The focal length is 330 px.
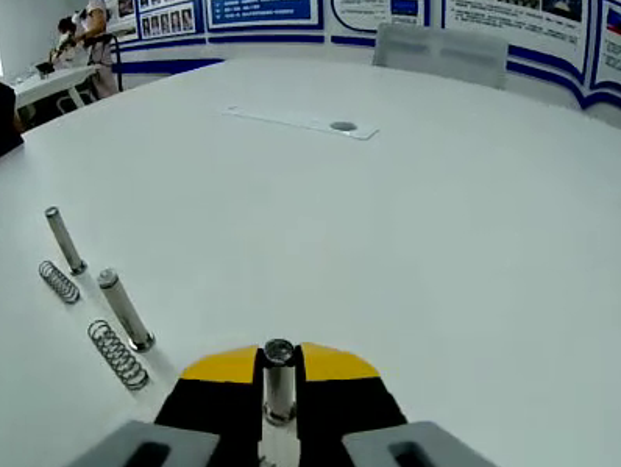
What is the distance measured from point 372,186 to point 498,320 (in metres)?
0.184

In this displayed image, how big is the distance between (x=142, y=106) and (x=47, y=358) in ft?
1.963

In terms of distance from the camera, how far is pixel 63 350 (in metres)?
0.158

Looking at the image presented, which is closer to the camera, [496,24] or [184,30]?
[496,24]

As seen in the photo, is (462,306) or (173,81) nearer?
(462,306)

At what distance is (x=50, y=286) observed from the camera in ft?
0.656

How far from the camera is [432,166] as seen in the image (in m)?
0.362

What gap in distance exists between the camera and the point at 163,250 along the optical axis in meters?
0.244

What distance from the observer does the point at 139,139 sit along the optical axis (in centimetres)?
44.0

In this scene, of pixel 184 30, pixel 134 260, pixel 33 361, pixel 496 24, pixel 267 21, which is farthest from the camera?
pixel 184 30

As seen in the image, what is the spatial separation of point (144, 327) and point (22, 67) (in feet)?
15.843

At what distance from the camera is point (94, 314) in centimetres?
18.6

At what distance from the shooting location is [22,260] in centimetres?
21.9

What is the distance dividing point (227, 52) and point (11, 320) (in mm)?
2899

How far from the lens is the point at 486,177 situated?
0.341 m

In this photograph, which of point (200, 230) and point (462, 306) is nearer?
point (462, 306)

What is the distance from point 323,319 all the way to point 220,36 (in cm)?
293.4

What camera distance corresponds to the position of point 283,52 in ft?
7.380

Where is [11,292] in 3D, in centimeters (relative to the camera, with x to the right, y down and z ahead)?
(-24.4, 6.1, 18.6)

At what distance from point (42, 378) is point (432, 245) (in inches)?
11.55

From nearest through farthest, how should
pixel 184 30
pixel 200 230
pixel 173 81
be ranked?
pixel 200 230 → pixel 173 81 → pixel 184 30

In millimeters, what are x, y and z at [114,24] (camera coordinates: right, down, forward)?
(-2476, -2613, 3006)

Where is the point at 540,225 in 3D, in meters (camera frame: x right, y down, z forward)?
(0.227, 0.000, 0.266)
